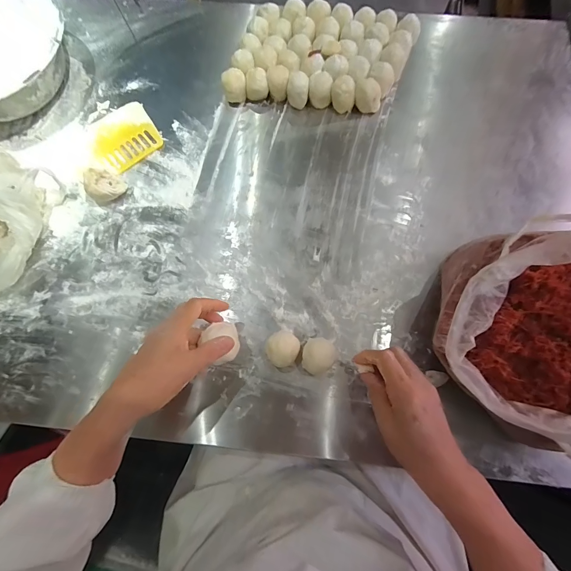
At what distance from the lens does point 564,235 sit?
0.982 ft

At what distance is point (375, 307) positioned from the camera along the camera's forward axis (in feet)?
1.44

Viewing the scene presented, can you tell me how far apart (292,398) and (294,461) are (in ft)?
0.46

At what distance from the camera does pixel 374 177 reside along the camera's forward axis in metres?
0.50

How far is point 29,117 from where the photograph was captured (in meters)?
0.54

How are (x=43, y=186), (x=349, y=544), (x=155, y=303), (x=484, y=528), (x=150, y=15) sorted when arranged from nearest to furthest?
(x=484, y=528), (x=349, y=544), (x=155, y=303), (x=43, y=186), (x=150, y=15)

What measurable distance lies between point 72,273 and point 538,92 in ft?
2.77

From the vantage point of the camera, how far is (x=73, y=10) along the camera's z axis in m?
0.60

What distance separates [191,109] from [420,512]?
726 mm

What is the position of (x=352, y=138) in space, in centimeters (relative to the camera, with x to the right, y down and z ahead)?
(11.6, -25.3, 51.8)

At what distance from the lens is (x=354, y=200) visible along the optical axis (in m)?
0.49

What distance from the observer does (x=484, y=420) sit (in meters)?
0.39

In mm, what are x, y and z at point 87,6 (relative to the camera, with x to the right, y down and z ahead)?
(-396, -556, 600)

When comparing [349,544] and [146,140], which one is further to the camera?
[146,140]

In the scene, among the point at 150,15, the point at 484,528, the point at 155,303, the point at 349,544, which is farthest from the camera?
the point at 150,15

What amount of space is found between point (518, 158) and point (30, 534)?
0.77 meters

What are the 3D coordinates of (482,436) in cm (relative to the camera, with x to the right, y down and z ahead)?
(25.4, 19.6, 38.9)

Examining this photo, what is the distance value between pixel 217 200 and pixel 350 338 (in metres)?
0.30

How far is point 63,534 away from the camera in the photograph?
252 millimetres

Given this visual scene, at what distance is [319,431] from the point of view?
0.40 meters

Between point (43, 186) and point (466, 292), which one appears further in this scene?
point (43, 186)

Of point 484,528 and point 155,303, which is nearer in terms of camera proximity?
point 484,528

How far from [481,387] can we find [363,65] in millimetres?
521
